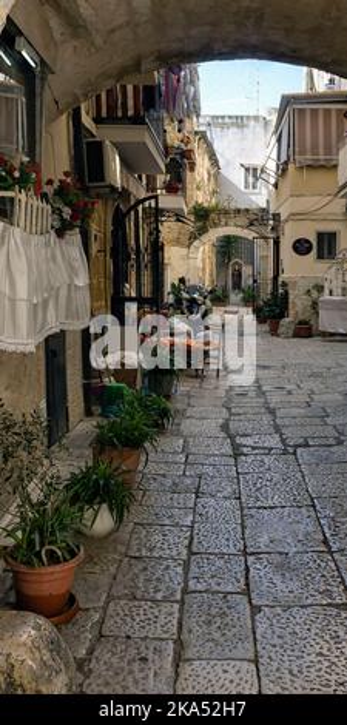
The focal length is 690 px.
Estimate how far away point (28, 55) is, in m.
4.672
